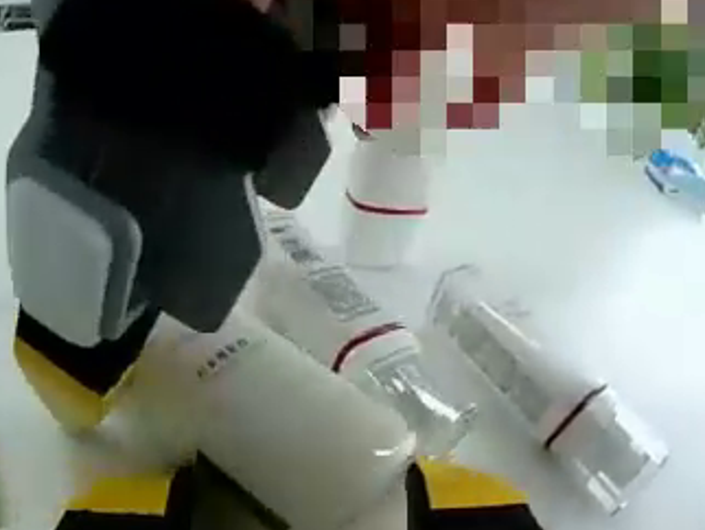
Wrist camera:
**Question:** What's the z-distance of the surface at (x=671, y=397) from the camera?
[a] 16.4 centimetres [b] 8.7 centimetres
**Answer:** a

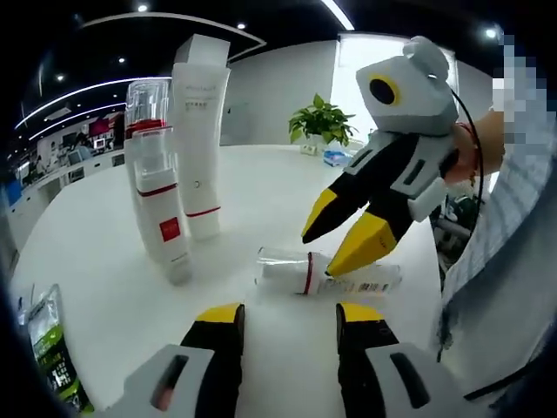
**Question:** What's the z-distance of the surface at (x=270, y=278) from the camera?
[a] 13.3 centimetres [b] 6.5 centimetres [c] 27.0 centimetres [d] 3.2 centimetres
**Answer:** a

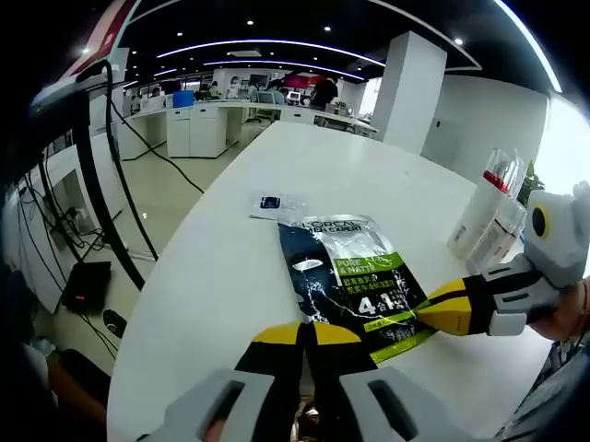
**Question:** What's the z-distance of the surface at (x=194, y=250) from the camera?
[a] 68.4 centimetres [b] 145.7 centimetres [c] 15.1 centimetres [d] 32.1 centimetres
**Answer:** c

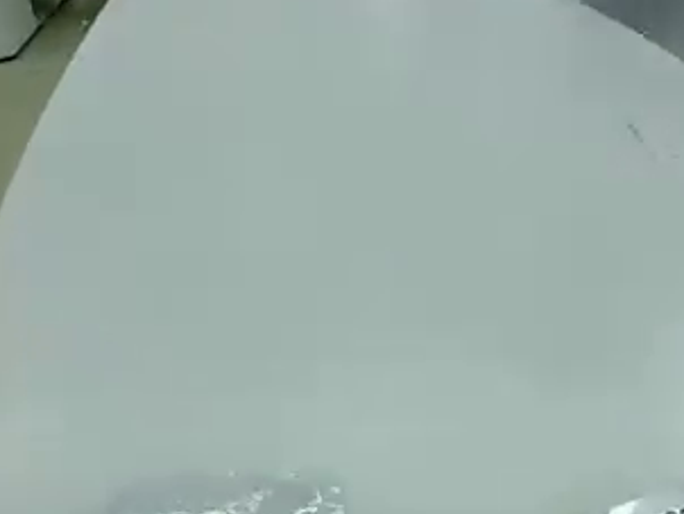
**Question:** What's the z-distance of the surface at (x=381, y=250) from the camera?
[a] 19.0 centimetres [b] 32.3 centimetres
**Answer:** a

